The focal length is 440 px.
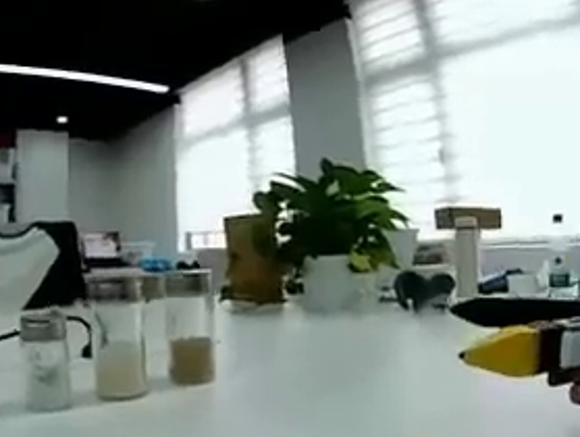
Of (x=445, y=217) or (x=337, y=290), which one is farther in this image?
(x=445, y=217)

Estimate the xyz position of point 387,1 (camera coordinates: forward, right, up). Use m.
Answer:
(2.748, 0.765, 1.486)

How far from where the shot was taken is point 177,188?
4455mm

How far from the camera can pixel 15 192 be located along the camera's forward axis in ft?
14.182

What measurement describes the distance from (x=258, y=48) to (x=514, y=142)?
233.1 centimetres

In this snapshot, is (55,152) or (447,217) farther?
(55,152)

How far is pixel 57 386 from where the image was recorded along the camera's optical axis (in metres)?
0.322

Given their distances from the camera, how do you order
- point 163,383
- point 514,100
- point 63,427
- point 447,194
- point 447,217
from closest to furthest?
1. point 63,427
2. point 163,383
3. point 447,217
4. point 514,100
5. point 447,194

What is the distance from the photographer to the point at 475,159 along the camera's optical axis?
7.874 feet

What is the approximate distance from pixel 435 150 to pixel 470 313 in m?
2.393

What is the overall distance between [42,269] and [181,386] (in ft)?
2.851

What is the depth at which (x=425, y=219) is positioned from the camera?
8.575ft

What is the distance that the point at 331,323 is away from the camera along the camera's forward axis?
0.842 meters

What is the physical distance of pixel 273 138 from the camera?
3.550 metres

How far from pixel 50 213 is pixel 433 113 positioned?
430.6cm

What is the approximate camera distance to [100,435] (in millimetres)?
284

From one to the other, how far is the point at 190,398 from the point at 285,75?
10.926 ft

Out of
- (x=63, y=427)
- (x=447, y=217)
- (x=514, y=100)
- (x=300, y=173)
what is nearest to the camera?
(x=63, y=427)

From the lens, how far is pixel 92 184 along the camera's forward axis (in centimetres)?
519.4

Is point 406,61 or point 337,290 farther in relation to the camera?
point 406,61

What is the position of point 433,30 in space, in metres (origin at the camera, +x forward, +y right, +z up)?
(2.544, 0.988, 1.189)

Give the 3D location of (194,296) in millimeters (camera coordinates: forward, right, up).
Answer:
(450, -100, -82)

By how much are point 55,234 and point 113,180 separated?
15.178 feet
